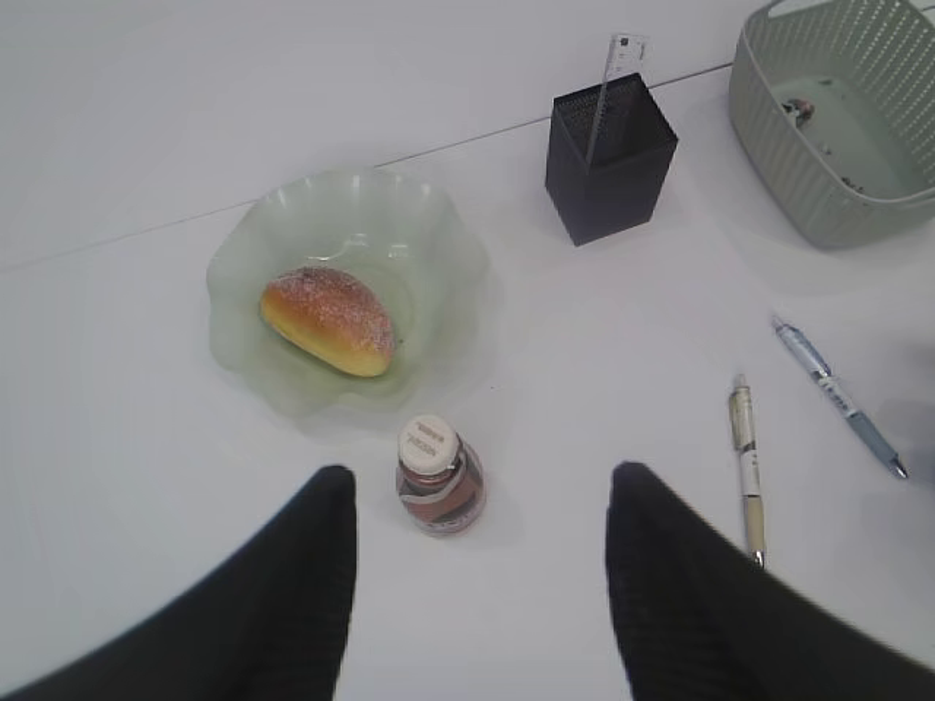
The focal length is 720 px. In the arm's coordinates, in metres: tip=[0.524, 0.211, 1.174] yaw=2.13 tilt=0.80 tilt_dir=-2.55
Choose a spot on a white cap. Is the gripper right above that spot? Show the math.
White cap: pixel (427, 438)
Where the gripper would land: (490, 627)
Offset right in the image: about -0.033 m
Offset up in the image: about 0.085 m
Image right, in the arm's axes = (cos(yaw), sin(yaw)) = (cos(2.13), sin(2.13)) = (-0.531, 0.848)
Image up, in the arm's axes = (-sin(yaw), cos(yaw)) = (-0.848, -0.531)
Move = offset right * image right + offset up * image up = -0.033 * (-0.531, 0.848) + 0.085 * (-0.848, -0.531) = (-0.055, -0.073) m
Target = tip + move = (0.524, 0.211) + (-0.055, -0.073) = (0.469, 0.138) m
Length of the move = sqrt((-0.055)^2 + (-0.073)^2) = 0.091 m
Lined up (within 0.02 m)? 0.091 >= 0.02, so no
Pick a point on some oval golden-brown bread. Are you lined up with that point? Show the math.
Oval golden-brown bread: pixel (319, 307)
Where the gripper would land: (490, 627)
Offset right in the image: about -0.125 m
Offset up in the image: about 0.214 m
Image right, in the arm's axes = (cos(yaw), sin(yaw)) = (cos(2.13), sin(2.13)) = (-0.531, 0.848)
Image up, in the arm's axes = (-sin(yaw), cos(yaw)) = (-0.848, -0.531)
Move = offset right * image right + offset up * image up = -0.125 * (-0.531, 0.848) + 0.214 * (-0.848, -0.531) = (-0.115, -0.220) m
Target = tip + move = (0.524, 0.211) + (-0.115, -0.220) = (0.409, -0.009) m
Length of the move = sqrt((-0.115)^2 + (-0.220)^2) = 0.248 m
Lined up (within 0.02 m)? 0.248 >= 0.02, so no
